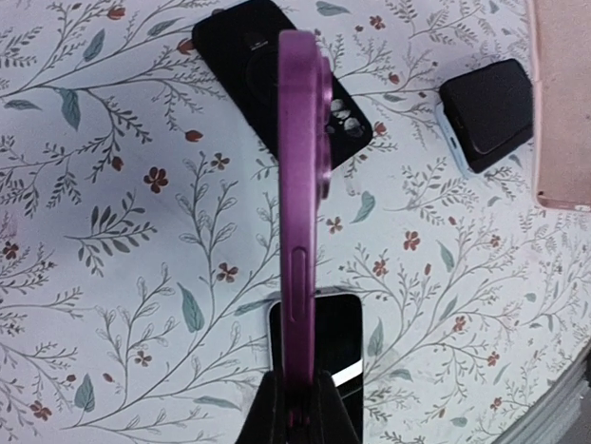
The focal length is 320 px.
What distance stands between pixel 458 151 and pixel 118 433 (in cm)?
36.2

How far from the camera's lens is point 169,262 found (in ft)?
0.67

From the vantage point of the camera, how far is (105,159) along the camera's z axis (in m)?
0.20

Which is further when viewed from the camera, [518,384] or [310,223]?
[518,384]

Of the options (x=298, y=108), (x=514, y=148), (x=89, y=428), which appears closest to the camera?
(x=298, y=108)

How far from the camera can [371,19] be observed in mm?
254

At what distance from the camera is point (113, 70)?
198 millimetres

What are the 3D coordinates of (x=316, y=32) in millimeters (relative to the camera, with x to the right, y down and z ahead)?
(18, -158, 239)

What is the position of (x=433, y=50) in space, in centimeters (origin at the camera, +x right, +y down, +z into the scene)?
(13.7, -16.9, 27.0)

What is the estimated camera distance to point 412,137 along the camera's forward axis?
0.26 meters

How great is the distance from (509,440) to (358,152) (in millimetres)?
397

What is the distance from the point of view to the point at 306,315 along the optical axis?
0.07m

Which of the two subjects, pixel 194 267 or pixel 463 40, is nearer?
pixel 194 267

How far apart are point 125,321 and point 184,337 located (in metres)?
0.04

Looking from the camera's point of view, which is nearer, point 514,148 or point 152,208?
point 152,208

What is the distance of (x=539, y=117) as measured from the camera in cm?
14.5

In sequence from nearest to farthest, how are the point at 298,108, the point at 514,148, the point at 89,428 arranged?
the point at 298,108
the point at 89,428
the point at 514,148

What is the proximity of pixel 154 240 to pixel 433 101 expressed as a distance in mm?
260

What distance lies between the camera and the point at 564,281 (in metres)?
0.31

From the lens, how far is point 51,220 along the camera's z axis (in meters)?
0.18

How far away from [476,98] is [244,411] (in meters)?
0.33

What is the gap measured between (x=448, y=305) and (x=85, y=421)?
12.33 inches

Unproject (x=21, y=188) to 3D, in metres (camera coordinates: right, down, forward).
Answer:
(-0.199, -0.024, 0.177)
